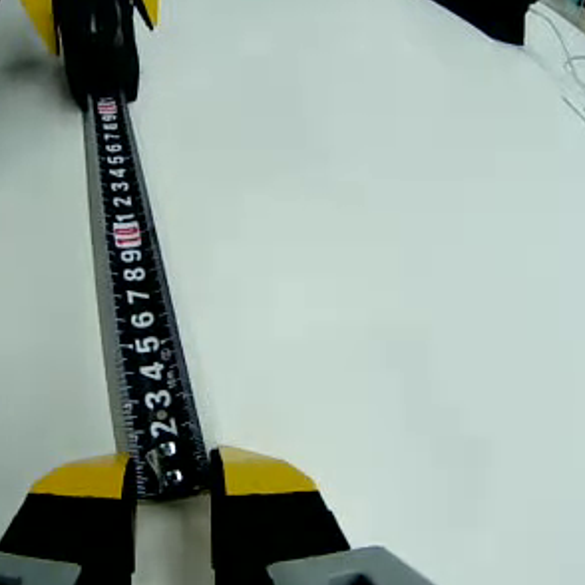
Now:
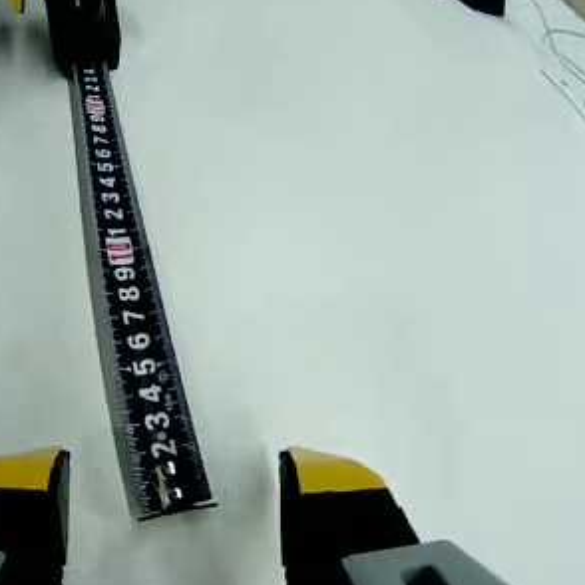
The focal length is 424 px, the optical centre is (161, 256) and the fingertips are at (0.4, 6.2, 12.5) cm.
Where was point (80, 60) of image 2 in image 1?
[96, 90]
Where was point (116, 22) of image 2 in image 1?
[134, 50]
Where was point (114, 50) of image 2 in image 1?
[132, 80]
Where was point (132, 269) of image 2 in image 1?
[144, 287]
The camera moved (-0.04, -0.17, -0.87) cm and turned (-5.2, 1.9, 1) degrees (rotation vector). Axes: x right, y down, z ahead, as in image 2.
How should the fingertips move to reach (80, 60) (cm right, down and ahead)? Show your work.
Match in image 1: (96, 90)
Lens distortion: too large to triangulate
Depth ≈ 24.5 cm
Right of the camera ≈ -5.1 cm
Down from the camera ≈ -12.4 cm
From the fingertips = (right, down, depth) − fingertips = (-5.1, -12.4, 24.5) − (0.4, 6.2, 12.5) = (-5.5, -18.6, 12.0) cm
Between the fingers? no
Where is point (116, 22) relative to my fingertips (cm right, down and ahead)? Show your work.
Match in image 1: (134, 50)
Lens distortion: too large to triangulate
Depth ≈ 23.7 cm
Right of the camera ≈ -2.9 cm
Down from the camera ≈ -14.7 cm
From the fingertips = (right, down, depth) − fingertips = (-2.9, -14.7, 23.7) − (0.4, 6.2, 12.5) = (-3.3, -20.9, 11.2) cm
Between the fingers? no
